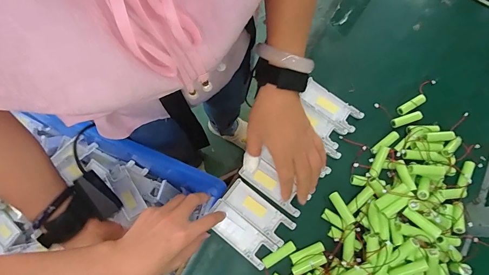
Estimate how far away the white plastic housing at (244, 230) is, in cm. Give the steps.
Edges: (216, 201), (274, 250)
True size ≈ 10.6 cm
Size in the image = sqrt((274 - 216)^2 + (250 - 201)^2) = 76 px
Focal length ≈ 310 px
Distance from the camera = focal length * true size / size in the image = 310 * 10.6 / 76 = 43.2 cm
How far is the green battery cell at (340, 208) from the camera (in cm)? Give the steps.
Edges: (332, 193), (352, 223)
True size ≈ 5.3 cm
Size in the image = sqrt((352 - 332)^2 + (223 - 193)^2) = 36 px
Distance from the camera = focal length * true size / size in the image = 310 * 5.3 / 36 = 45.6 cm
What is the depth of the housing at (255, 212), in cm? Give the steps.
Edges: (224, 195), (283, 243)
True size ≈ 10.9 cm
Size in the image = sqrt((283 - 224)^2 + (243 - 195)^2) = 76 px
Distance from the camera = focal length * true size / size in the image = 310 * 10.9 / 76 = 44.5 cm
